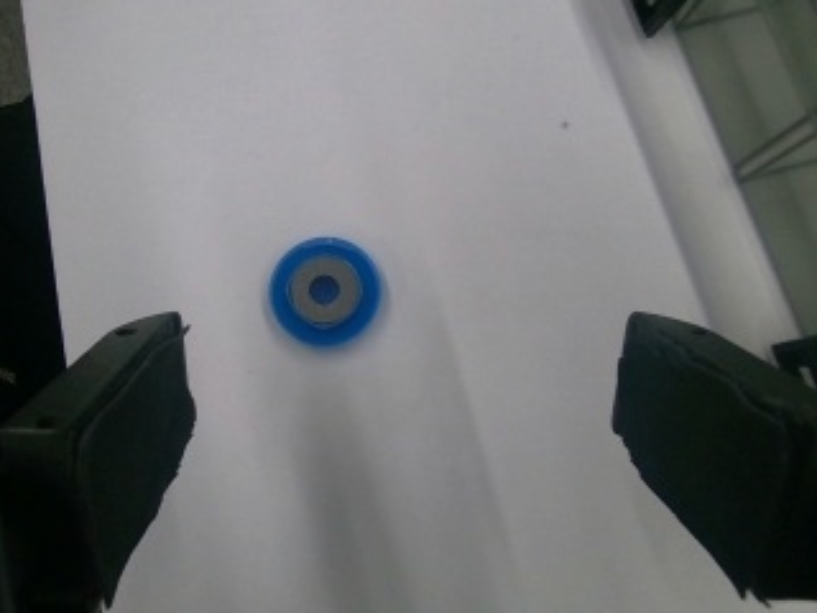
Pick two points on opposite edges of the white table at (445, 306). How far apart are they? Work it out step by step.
Actual size ~ 19.6 cm
Edge pixels: (59, 306), (782, 306)
Apparent size = 782 - 59 = 723 px
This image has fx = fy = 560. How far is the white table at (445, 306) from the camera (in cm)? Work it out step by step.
Depth = focal length * actual size / apparent size = 560 * 19.6 / 723 = 15.2 cm
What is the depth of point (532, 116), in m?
0.16
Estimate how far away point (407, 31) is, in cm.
16.6
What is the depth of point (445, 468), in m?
0.14
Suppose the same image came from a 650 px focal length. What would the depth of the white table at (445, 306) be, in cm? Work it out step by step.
Depth = focal length * actual size / apparent size = 650 * 19.6 / 723 = 17.6 cm
